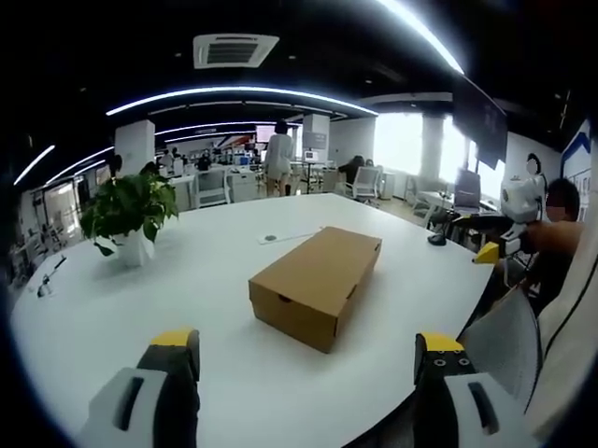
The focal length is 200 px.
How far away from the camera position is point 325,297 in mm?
274

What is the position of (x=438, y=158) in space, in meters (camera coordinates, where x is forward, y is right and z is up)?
(3.434, 2.939, 1.933)

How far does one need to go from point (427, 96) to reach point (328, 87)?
7.421ft

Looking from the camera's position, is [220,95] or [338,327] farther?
[220,95]

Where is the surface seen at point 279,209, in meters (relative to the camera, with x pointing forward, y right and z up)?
(0.987, -0.147, 0.173)

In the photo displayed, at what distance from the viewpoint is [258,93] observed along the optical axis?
359.7 centimetres

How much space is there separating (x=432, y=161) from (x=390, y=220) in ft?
13.264

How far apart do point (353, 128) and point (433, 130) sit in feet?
8.238

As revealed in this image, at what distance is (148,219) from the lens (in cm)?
39.6

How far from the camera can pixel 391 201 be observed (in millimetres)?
4259

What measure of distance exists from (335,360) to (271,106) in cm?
602.5

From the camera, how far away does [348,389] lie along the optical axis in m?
0.221

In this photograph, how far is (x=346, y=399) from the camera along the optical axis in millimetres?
207

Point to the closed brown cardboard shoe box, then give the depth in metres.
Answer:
[316, 283], 0.302 metres

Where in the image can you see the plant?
(129, 214)

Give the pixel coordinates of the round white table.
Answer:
(234, 280)

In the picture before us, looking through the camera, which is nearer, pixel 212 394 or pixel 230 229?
pixel 212 394

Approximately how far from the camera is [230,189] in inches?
111.56

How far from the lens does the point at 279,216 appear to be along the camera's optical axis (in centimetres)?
89.3

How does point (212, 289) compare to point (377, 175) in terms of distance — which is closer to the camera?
point (212, 289)
